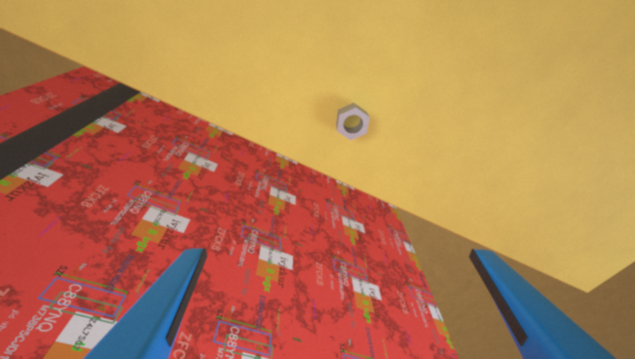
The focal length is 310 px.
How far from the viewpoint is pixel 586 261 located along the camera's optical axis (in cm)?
38.1

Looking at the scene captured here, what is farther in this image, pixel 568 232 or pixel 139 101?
pixel 139 101

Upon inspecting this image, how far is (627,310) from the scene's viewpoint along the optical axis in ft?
6.055

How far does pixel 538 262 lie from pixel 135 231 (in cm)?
53.6

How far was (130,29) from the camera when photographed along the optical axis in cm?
22.8

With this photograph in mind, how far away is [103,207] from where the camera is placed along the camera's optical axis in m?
0.439

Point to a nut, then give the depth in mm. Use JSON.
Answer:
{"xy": [356, 129], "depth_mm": 269}

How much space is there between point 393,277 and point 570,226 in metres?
0.363

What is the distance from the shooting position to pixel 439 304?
1.752 meters

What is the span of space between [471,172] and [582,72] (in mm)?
118

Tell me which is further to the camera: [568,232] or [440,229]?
[440,229]

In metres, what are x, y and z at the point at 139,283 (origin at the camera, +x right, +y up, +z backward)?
(-0.221, -0.130, -0.380)

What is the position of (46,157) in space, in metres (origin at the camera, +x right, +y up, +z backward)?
(-0.405, 0.033, -0.457)

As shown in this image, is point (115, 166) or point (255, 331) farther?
point (115, 166)

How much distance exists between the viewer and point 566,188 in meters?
0.320

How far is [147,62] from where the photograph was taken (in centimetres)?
24.1

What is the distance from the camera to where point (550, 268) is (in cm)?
38.5

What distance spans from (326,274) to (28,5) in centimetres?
50.4
